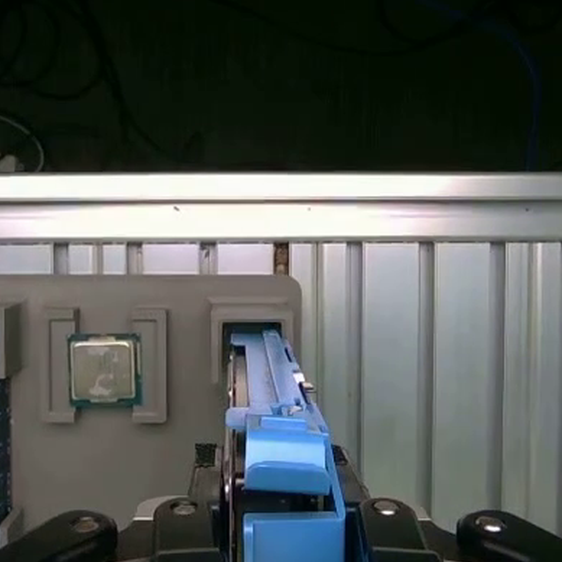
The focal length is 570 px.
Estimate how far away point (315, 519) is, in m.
0.113
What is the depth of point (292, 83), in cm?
114.2
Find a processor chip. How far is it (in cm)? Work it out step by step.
Location: (104, 367)
Endpoints: (70, 370), (139, 370)
Size in the image = 139 - 70 = 69 px
Physical size: about 3.6 cm
Distance from the camera = focal length * physical size / size in the image = 570 * 3.6 / 69 = 29.7 cm
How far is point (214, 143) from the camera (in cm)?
114.4
